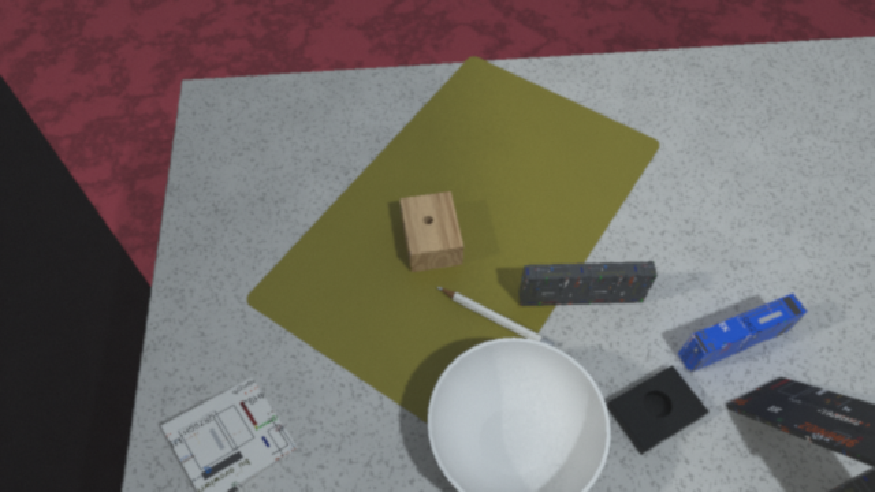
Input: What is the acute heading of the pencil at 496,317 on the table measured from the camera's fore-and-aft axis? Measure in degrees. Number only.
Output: 60
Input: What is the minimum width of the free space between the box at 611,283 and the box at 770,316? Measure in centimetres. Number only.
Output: 6.1
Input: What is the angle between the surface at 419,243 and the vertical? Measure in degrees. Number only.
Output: 90
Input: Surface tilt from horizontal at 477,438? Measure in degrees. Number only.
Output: 8
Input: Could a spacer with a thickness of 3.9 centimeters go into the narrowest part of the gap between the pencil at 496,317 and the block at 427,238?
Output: Nope
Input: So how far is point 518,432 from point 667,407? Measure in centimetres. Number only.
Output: 14.2
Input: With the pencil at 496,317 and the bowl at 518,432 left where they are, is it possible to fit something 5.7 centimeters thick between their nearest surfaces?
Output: Nope
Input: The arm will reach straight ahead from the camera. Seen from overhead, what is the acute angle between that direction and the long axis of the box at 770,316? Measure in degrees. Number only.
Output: 67
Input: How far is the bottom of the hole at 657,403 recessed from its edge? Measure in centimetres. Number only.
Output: 1.1
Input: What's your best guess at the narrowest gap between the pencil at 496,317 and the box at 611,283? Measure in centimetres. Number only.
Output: 2.1
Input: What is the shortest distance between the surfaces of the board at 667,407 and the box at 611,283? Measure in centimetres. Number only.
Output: 7.4
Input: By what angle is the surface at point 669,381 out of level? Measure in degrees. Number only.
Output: 0
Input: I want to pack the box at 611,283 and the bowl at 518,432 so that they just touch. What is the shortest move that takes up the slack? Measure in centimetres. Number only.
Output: 6.4
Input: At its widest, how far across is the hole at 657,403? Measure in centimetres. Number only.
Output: 2.6
